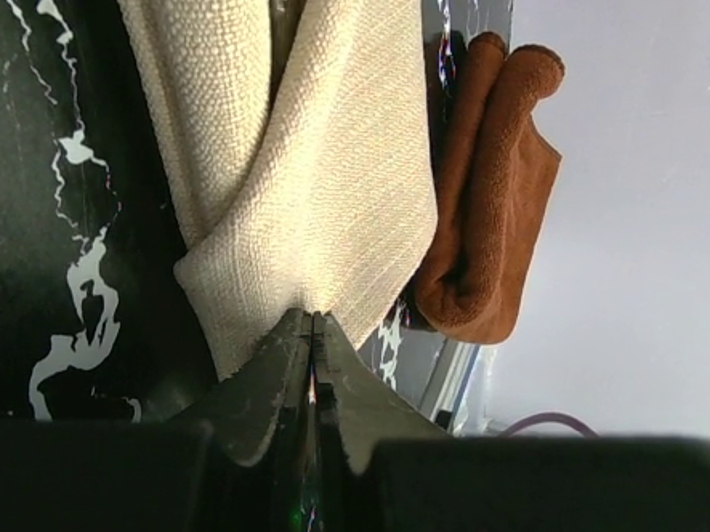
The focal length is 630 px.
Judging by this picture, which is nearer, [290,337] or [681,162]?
[290,337]

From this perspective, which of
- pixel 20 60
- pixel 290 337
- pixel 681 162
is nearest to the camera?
pixel 20 60

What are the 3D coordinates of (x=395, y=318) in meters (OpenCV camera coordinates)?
(0.018, 0.023, 0.285)

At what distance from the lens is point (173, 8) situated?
87mm

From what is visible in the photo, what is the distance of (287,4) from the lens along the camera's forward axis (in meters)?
0.116

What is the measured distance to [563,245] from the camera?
57.9cm

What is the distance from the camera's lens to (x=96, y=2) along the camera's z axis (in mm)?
89

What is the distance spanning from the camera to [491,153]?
0.288 metres

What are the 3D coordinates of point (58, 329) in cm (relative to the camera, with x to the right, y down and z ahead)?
(-4.6, 1.0, 9.5)

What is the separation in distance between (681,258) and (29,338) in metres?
0.559

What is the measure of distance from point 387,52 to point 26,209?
8.9cm

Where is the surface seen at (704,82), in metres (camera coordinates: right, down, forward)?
(0.248, -0.131, 0.452)

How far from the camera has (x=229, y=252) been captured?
0.365 feet

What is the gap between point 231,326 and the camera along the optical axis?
4.86 inches

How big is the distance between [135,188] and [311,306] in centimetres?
5.5

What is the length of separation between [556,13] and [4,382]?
0.461 meters

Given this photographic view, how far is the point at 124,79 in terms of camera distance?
0.097 metres

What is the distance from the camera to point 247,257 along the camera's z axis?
0.372 feet

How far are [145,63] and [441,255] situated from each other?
8.22 inches

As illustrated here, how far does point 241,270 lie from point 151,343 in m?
0.023

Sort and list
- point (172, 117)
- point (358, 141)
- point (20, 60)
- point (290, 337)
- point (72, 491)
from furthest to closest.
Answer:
point (358, 141)
point (290, 337)
point (172, 117)
point (20, 60)
point (72, 491)

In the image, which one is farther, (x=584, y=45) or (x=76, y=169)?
(x=584, y=45)

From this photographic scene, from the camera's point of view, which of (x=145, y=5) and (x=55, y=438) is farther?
(x=145, y=5)
